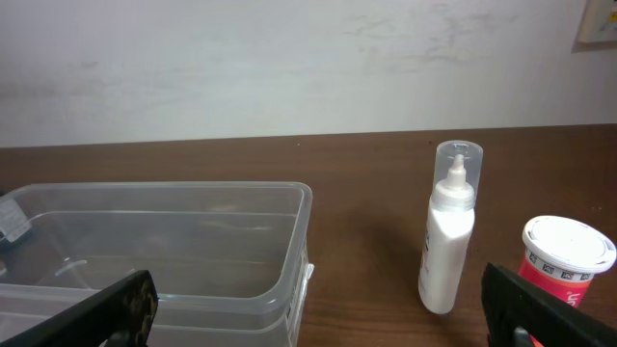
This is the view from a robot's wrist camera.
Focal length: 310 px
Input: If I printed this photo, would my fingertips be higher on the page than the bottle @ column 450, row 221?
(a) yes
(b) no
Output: b
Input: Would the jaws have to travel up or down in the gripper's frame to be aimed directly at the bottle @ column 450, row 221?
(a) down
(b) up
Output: a
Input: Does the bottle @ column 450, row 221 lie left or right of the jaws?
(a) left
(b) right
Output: b
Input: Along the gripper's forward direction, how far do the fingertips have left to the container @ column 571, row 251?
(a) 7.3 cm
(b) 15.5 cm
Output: a
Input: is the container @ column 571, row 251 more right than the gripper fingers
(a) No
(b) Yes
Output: b
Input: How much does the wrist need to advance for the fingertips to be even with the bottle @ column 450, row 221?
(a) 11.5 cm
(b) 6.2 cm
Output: a
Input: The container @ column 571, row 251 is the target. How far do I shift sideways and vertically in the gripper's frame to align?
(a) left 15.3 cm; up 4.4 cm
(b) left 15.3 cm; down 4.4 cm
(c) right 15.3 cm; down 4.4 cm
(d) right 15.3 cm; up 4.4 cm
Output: c
